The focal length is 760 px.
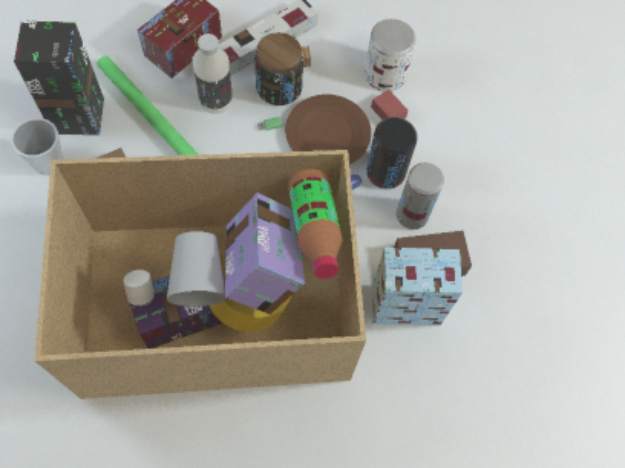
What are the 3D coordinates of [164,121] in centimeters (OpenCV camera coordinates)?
(-23.8, -18.2, 123.6)

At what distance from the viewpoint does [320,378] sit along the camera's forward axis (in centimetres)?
107.6

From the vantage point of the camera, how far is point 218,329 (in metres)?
1.125

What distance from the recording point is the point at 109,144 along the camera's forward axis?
1243 millimetres

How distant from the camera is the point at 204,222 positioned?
46.23 inches

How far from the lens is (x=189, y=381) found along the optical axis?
1.032 m

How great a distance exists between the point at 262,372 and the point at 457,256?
0.996 ft

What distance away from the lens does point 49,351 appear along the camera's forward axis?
92.0 cm

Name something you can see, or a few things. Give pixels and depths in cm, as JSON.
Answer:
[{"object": "box", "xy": [279, 20], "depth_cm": 131.1}, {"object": "bottle", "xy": [316, 221], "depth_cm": 94.8}, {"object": "plate", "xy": [328, 126], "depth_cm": 126.9}, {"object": "cup", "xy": [37, 143], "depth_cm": 120.8}]

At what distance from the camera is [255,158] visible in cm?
99.8

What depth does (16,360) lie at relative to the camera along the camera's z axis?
3.609ft

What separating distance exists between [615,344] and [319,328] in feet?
1.484

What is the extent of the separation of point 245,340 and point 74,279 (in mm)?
255

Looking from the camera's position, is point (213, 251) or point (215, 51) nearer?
point (213, 251)

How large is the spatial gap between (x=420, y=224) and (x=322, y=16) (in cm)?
44.6

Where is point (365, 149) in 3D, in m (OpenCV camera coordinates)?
(0.087, -0.140, 1.242)

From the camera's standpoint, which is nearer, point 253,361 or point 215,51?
point 253,361
